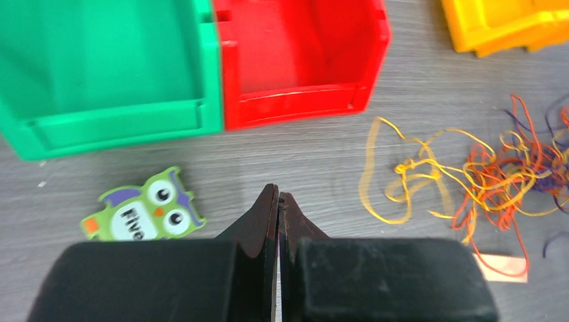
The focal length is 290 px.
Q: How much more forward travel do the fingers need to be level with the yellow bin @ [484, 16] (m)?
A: Roughly 0.21 m.
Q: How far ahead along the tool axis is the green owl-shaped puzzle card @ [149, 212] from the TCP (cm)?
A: Roughly 2 cm.
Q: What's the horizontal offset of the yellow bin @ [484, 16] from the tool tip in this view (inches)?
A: Right by 8 in.
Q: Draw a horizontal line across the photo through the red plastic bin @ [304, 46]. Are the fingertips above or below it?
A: Below.
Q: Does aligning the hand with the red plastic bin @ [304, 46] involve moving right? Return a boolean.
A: True
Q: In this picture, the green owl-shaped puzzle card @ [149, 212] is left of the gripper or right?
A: Left.
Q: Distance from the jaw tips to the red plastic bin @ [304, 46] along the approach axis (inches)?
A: Roughly 7 in.
